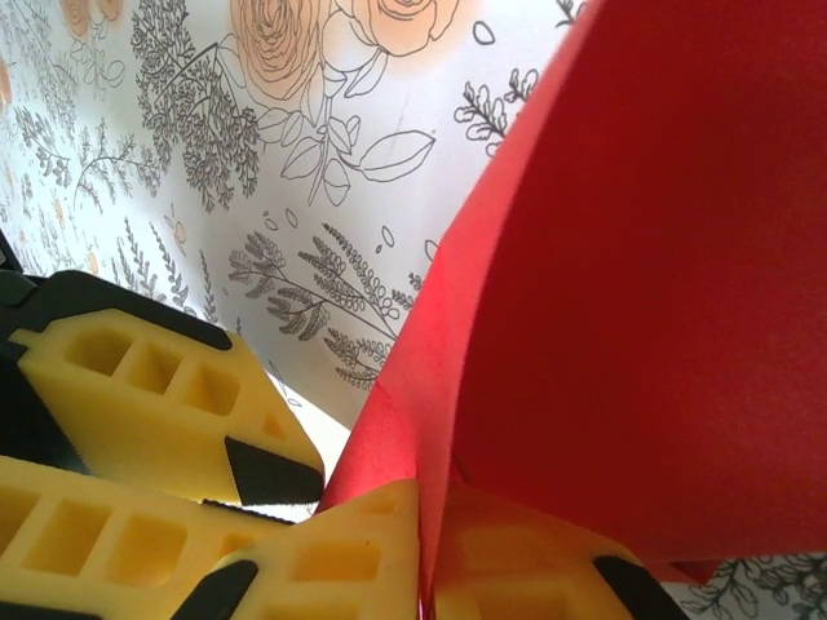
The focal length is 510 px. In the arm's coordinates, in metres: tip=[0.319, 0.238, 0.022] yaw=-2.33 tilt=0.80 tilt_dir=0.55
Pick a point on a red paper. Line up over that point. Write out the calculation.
Red paper: pixel (610, 351)
Going straight down, the gripper lands at: (465, 474)
Error right in the picture ≈ 0.028 m
Error up in the picture ≈ 0.033 m
Picture right, in the arm's axes = (cos(yaw), sin(yaw)) = (cos(-2.33), sin(-2.33)) = (-0.688, -0.725)
Picture up, in the arm's axes = (-sin(yaw), cos(yaw)) = (0.725, -0.688)
Move = error right × picture right + error up × picture up = 0.028 × (-0.688, -0.725) + 0.033 × (0.725, -0.688) = (0.005, -0.043) m
Target = tip + move = (0.319, 0.238) + (0.005, -0.043) = (0.324, 0.195) m
Distance to move = √(0.005² + (-0.043)²) = 0.043 m
Lined up already (within 0.02 m)? 0.043 ≥ 0.02, so no
